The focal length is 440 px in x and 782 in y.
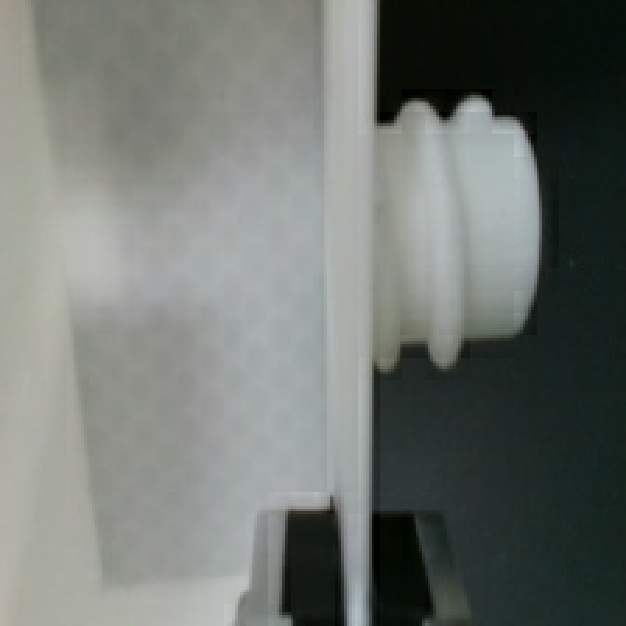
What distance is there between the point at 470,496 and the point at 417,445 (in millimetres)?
18

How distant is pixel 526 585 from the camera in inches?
4.98

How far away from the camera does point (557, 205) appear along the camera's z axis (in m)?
0.106

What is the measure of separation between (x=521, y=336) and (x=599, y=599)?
5.7 centimetres

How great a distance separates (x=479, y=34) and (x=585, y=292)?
46 millimetres

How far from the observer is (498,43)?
3.88 inches

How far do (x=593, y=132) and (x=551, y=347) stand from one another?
0.031 meters

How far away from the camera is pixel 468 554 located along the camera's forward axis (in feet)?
0.405

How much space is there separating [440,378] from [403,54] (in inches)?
1.82

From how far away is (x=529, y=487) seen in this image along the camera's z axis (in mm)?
121

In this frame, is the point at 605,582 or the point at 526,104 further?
the point at 605,582

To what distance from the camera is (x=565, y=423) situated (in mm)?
118

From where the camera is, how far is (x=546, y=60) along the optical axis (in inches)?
3.93

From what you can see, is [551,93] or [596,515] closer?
[551,93]

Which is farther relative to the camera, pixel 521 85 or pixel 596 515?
pixel 596 515

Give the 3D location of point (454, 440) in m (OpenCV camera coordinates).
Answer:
(0.036, 0.020, 0.117)

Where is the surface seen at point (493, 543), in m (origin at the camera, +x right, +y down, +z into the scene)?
(0.049, 0.037, 0.123)

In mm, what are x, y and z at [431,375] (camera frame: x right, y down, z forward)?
(29, 10, 113)

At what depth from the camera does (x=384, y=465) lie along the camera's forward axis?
117 millimetres

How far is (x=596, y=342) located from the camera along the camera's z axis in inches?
4.48
